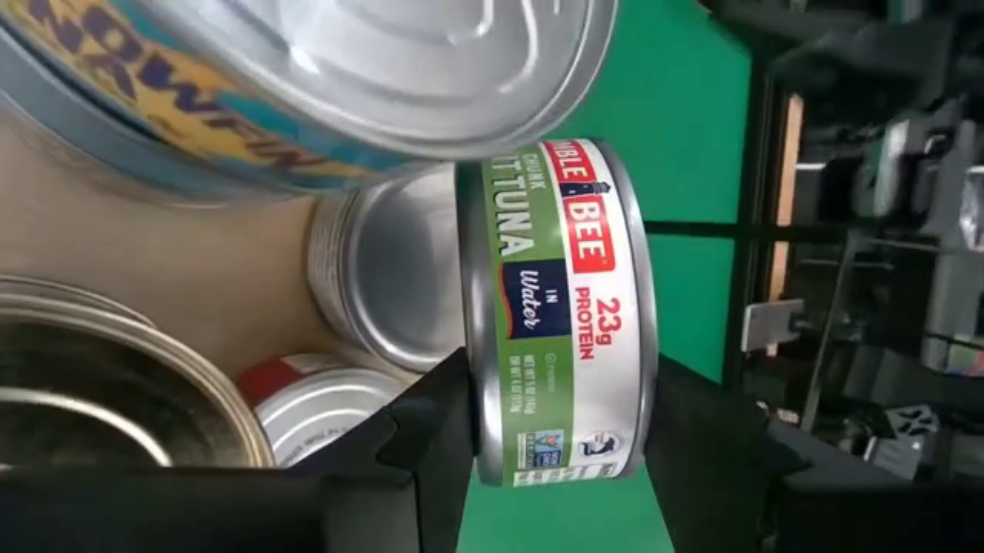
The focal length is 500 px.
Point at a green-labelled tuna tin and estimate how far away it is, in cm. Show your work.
Location: (555, 254)
Edges: (466, 319), (653, 303)
Apparent span = √((653 − 466)² + (319 − 303)²) = 188 px
Real span ≈ 3.4 cm
Depth = focal length × real span / apparent span = 500 × 3.4 / 188 = 9.0 cm
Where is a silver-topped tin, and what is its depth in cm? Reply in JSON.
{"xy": [385, 277], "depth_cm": 16.3}
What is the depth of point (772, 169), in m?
0.540
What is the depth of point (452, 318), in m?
0.185
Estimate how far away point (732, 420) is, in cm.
7.0
